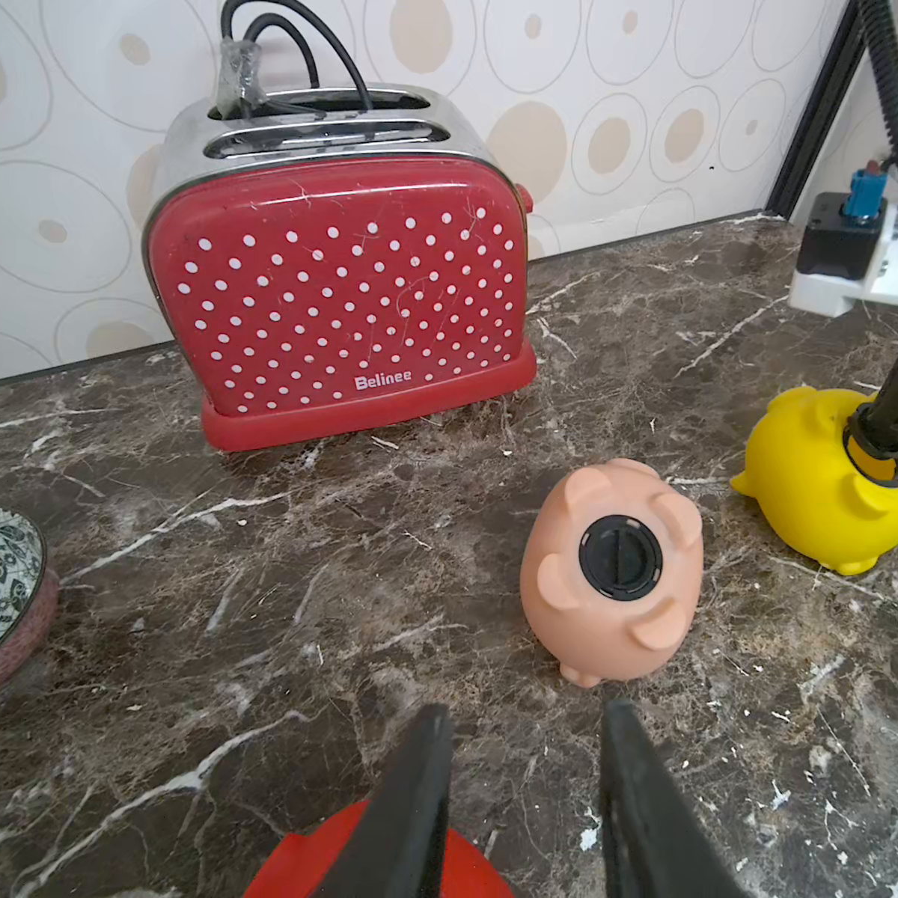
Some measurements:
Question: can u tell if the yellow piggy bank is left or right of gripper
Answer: right

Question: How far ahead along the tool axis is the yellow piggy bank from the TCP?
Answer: 20.1 cm

